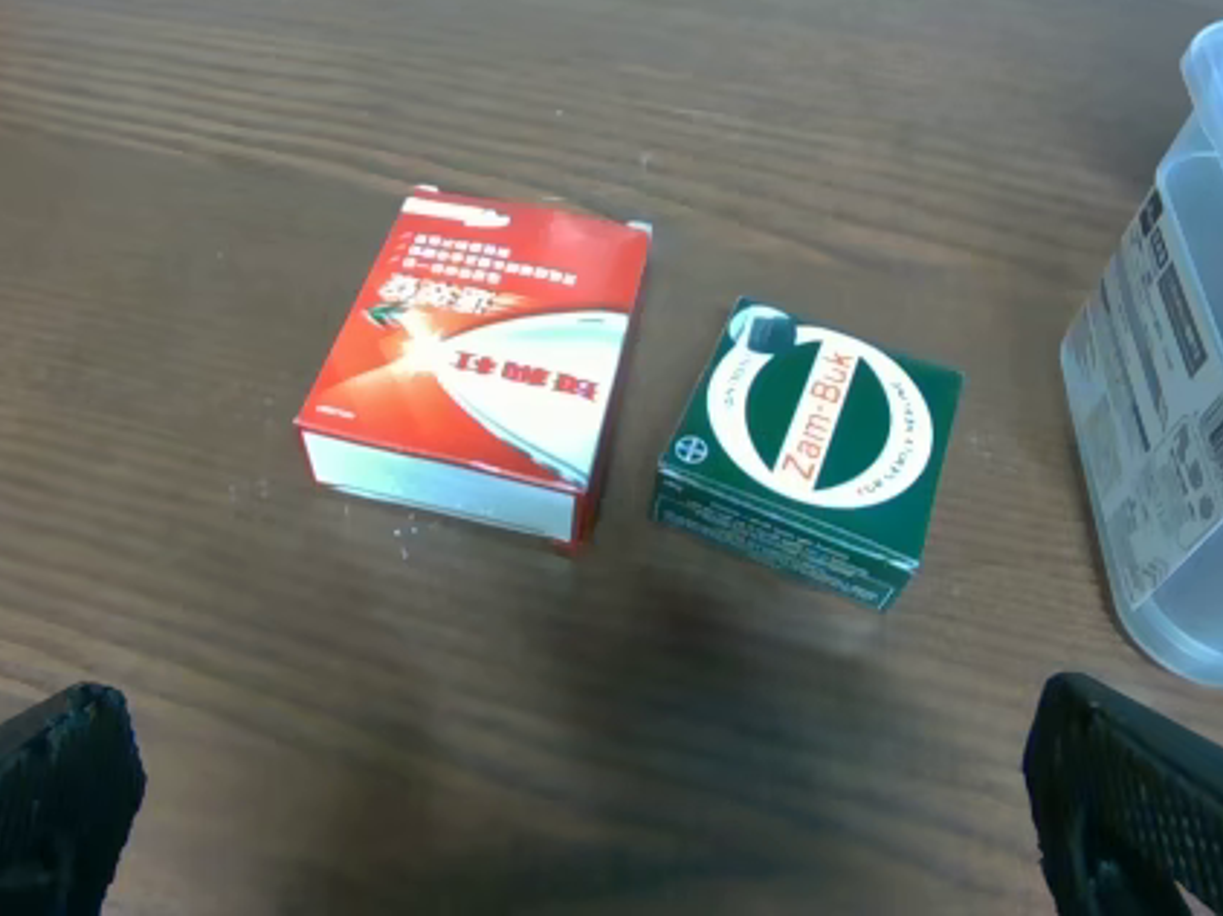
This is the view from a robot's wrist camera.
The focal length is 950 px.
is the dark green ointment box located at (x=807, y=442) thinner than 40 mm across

no

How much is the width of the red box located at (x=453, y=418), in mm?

69 mm

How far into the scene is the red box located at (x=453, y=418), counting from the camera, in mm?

223 mm

